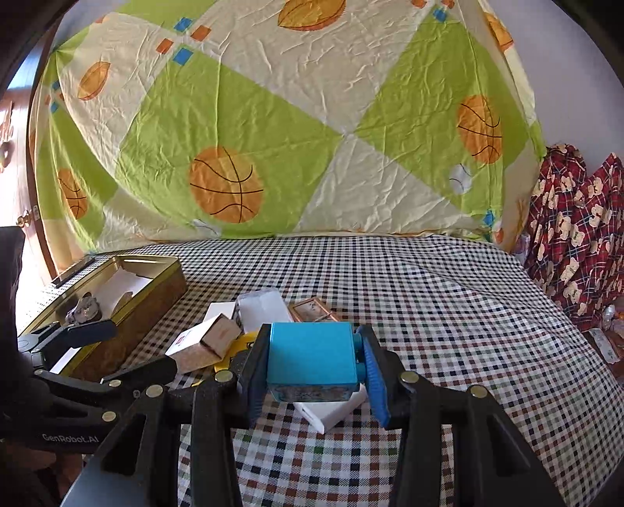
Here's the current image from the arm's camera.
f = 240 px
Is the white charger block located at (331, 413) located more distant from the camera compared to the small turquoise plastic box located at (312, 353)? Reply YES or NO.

YES

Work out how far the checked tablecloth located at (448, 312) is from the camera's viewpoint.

The checked tablecloth located at (448, 312) sits about 10.5 inches away.

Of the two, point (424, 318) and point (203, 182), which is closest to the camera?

Point (424, 318) sits closer.

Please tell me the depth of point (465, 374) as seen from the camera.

I'd say 7.2 inches.

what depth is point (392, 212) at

Roughly 17.9 inches.

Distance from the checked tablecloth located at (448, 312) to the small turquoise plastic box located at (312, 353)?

They're about 9.5 inches apart.

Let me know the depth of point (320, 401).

Roughly 4.0 inches.

